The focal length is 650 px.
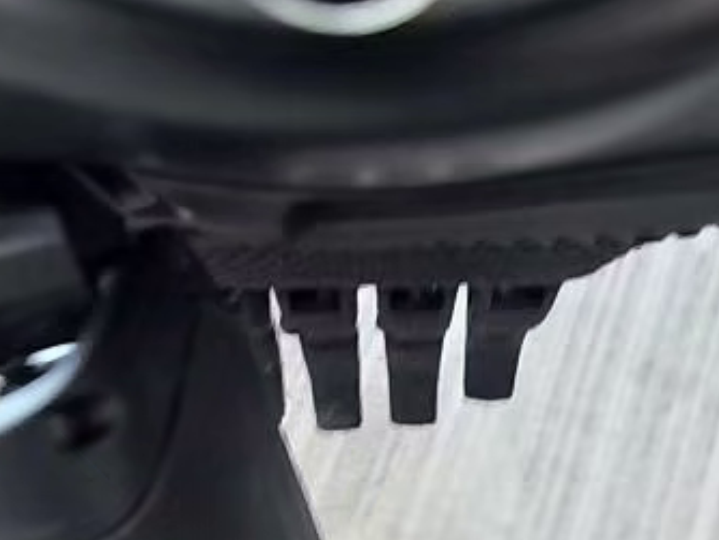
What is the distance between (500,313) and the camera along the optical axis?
0.126 m

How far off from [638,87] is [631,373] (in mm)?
538

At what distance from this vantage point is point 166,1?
4.8 cm

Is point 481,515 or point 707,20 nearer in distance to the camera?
point 707,20

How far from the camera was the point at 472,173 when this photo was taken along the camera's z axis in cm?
6.2

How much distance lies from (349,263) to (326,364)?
2.54 inches

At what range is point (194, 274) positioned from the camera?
6.7 centimetres

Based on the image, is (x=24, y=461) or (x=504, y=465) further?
(x=504, y=465)

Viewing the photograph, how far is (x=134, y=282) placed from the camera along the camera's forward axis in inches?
2.39

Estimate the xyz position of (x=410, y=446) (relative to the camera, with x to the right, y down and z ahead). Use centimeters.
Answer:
(4.8, 16.6, 59.5)

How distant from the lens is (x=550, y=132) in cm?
5.7

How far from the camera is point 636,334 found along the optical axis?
21.69 inches

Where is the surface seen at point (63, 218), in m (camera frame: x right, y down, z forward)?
(-0.025, -0.004, 0.057)

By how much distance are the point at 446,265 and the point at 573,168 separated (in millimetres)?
24

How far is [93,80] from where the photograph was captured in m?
0.050

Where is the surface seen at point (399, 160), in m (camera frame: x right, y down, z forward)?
(0.004, -0.010, 0.058)

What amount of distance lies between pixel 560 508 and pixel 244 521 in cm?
52.0

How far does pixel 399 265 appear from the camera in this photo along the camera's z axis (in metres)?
0.083

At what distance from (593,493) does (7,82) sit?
1.809 feet

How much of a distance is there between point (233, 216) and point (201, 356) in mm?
14

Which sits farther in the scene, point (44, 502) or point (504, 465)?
point (504, 465)
